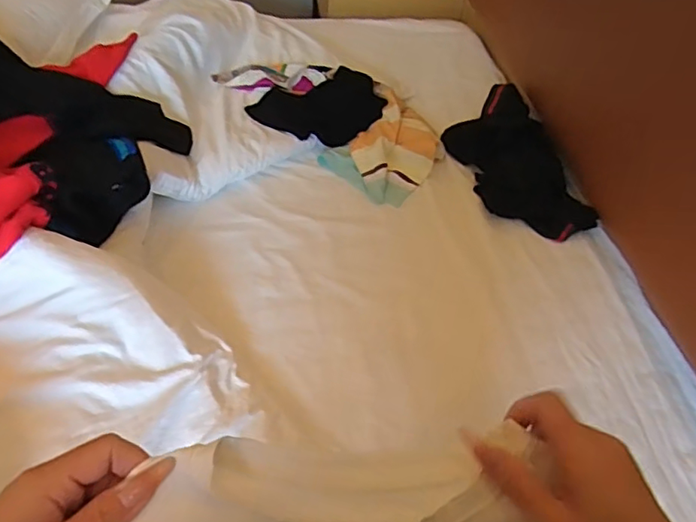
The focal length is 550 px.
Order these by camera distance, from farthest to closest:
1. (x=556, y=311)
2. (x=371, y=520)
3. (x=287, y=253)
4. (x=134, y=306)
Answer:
1. (x=287, y=253)
2. (x=556, y=311)
3. (x=134, y=306)
4. (x=371, y=520)

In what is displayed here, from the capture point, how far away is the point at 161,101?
1.200 metres

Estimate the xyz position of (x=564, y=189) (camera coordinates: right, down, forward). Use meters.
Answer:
(0.455, -0.149, 1.153)

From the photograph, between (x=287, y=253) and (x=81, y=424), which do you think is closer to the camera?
(x=81, y=424)

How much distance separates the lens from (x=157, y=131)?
3.697 feet

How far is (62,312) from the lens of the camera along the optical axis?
2.636 ft

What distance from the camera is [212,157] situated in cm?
115.8

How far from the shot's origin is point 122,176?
3.126ft

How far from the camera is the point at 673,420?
34.36 inches

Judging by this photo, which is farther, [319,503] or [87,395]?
[87,395]

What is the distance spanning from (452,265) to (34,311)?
71.2cm

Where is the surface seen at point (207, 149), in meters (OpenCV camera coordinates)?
(-0.297, -0.237, 1.166)

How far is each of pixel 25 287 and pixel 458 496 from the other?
73.5 cm

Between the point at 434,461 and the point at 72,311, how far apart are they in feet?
2.163

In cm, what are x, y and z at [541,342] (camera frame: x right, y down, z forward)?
(32.5, 13.7, 92.3)

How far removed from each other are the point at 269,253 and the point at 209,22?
72.1cm

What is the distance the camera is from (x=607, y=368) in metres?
0.937

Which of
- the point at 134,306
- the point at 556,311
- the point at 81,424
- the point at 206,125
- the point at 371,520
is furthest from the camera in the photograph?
the point at 206,125

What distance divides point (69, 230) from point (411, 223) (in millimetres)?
636

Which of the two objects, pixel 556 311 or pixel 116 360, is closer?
pixel 116 360

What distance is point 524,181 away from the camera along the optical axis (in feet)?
3.830

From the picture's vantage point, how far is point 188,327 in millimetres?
863

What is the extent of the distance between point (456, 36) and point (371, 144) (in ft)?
1.834
